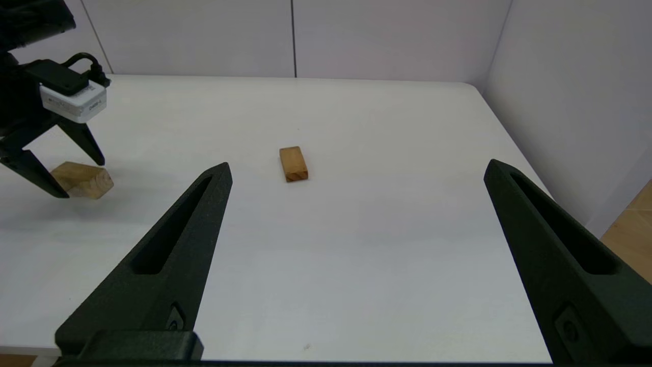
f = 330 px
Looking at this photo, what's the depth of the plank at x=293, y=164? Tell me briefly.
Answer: About 16.7 inches.
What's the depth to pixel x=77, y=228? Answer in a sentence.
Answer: That's 14.0 inches.
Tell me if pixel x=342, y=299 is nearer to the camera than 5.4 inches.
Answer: No.
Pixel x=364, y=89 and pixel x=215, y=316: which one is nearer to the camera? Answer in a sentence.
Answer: Pixel x=215, y=316 is nearer.
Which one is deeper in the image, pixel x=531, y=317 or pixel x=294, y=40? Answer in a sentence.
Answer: I think pixel x=294, y=40.
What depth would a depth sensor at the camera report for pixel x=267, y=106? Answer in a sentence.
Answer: That's 22.9 inches.
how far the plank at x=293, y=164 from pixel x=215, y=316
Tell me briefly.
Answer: Close to 8.2 inches.
